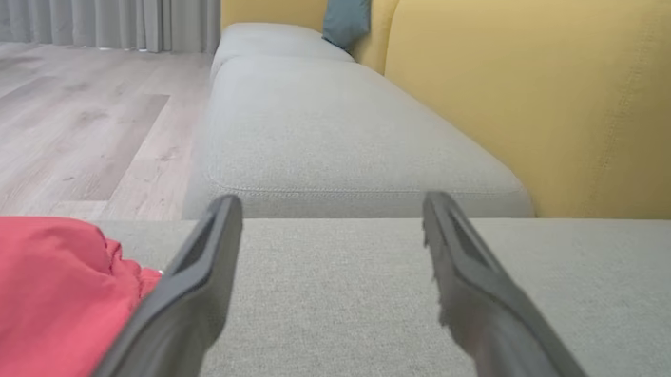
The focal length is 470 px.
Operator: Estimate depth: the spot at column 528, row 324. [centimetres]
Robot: 7.0cm
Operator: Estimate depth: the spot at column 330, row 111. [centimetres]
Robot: 94.5cm
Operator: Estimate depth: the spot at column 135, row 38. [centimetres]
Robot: 346.6cm
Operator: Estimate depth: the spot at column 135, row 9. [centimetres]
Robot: 338.7cm
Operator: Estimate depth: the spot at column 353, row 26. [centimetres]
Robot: 188.7cm
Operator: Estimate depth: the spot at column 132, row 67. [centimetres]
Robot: 288.1cm
